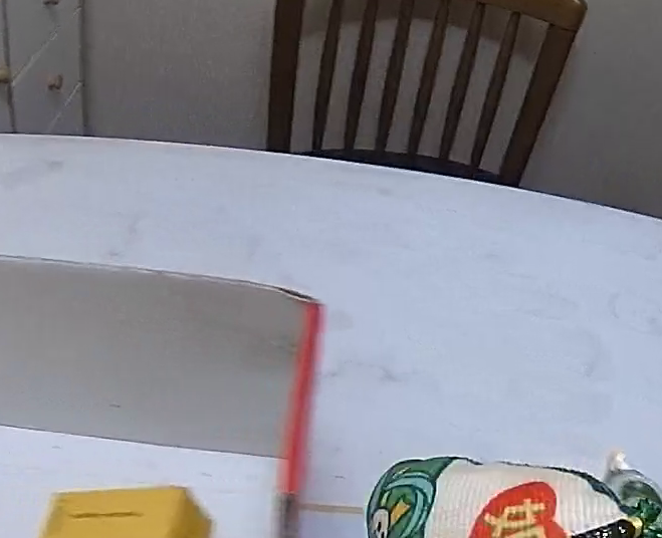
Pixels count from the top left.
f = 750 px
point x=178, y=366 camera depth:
13 inches.
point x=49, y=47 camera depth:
41 inches.
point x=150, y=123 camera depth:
51 inches.
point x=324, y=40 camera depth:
44 inches.
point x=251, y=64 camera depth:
48 inches.
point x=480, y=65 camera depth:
46 inches.
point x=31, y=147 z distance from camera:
22 inches.
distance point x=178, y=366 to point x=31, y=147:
13 inches.
